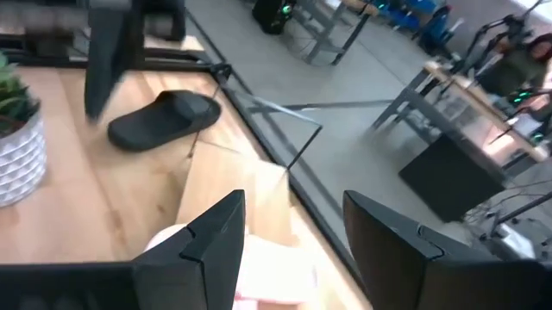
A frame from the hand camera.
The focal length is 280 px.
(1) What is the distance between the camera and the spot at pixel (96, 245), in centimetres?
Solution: Its depth is about 38.8 cm.
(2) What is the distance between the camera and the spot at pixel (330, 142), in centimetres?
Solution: Its depth is about 265.0 cm.
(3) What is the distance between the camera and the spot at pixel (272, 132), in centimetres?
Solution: Its depth is about 236.8 cm.
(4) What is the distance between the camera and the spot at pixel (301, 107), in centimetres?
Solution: Its depth is about 286.4 cm.
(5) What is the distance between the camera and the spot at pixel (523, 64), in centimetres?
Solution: Its depth is about 259.4 cm.
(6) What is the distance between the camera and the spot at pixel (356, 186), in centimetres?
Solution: Its depth is about 236.7 cm.
